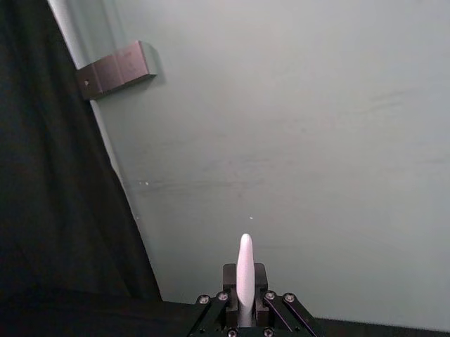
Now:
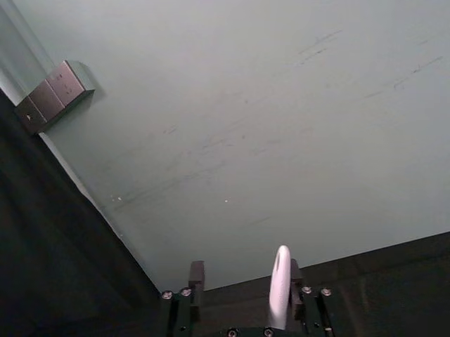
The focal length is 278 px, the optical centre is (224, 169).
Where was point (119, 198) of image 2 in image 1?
[147, 183]
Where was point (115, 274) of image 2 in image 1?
[121, 254]
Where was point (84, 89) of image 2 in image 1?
[147, 72]
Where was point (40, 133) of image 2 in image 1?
[92, 100]
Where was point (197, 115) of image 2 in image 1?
[250, 129]
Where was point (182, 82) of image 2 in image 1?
[245, 93]
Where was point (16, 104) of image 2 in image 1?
[78, 68]
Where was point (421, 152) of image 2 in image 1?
out of view
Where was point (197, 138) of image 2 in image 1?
[242, 150]
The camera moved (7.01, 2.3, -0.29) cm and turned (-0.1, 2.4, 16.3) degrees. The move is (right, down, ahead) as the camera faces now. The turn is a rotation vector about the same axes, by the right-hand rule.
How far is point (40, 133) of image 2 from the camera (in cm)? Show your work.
In image 1: (92, 100)
Lens distortion: small
Corrected for the turn = (92, 100) rotated by (0.1, -2.4, -16.3) degrees = (63, 140)
Parallax in x = 63 − 40 = 23 px
Pixels from centre = 63 − 224 = -161 px
Depth = (focal length × move right − pixels from centre × move ahead) / parallax = (278 × 7.01 − (-161) × (-0.29)) / 23 = (1948.78 − 46.69) / 23 = 1902.09 / 23 = 82.7 cm
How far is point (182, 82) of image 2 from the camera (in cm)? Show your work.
In image 1: (245, 93)
Lens distortion: small
Corrected for the turn = (245, 93) rotated by (0.1, -2.4, -16.3) degrees = (211, 91)
Parallax in x = 211 − 182 = 29 px
Pixels from centre = 211 − 224 = -13 px
Depth = (focal length × move right − pixels from centre × move ahead) / parallax = (278 × 7.01 − (-13) × (-0.29)) / 29 = (1948.78 − 3.77) / 29 = 1945.01 / 29 = 67.1 cm
